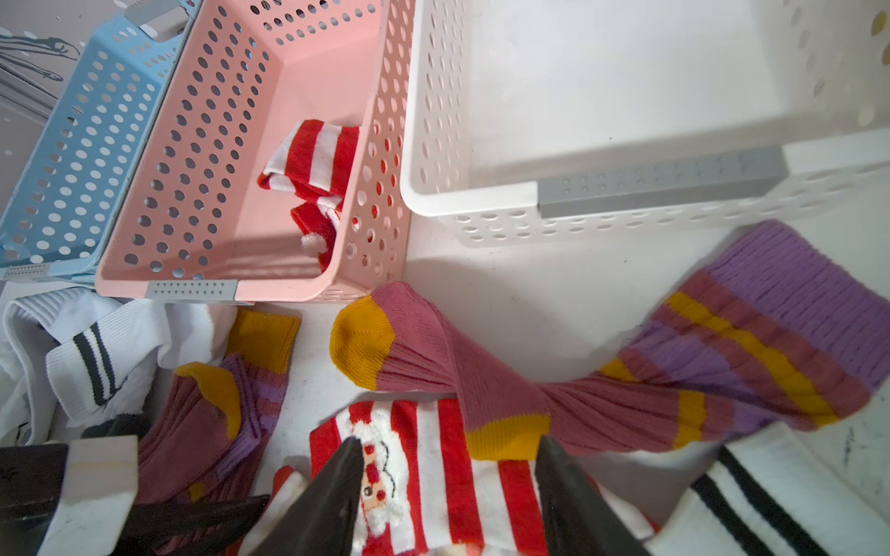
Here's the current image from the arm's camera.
**Question:** if the hand moves 93 millimetres straight ahead, does it still fall short of the maroon-purple sock at (602, 399)
**Answer:** No.

**Question:** Measure how far the Santa sock at (424, 461) sits above or below the gripper's centerline in the wrist view. No need to be exact. Spell it out.
**Answer:** Seventy-seven millimetres down.

**Question:** Along the line the hand is pointing, how far ahead of the fingertips does the Santa sock at (424, 461) lie? No need to be exact. Spell it out.
**Answer:** Fifty millimetres.

**Question:** Which direction, left or right, aligns the end effector with the Santa sock at (424, 461)?
**Answer:** Left.

**Question:** Sideways adjustment for the maroon-purple sock at (602, 399)? No need to be exact. Spell it out.
**Answer:** Seventy-six millimetres to the right.

